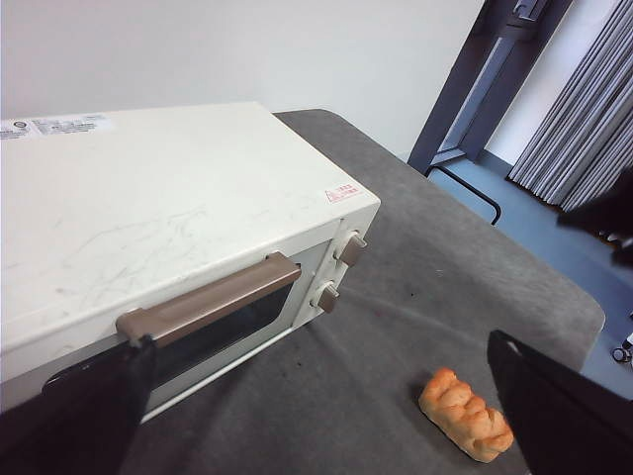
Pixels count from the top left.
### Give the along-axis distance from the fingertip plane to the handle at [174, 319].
Approximately 13.5 cm.

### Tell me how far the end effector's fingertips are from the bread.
43.3 cm, roughly.

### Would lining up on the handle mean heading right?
nope

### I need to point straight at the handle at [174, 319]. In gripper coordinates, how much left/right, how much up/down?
The gripper should go 9.2 cm left and 7.1 cm down.

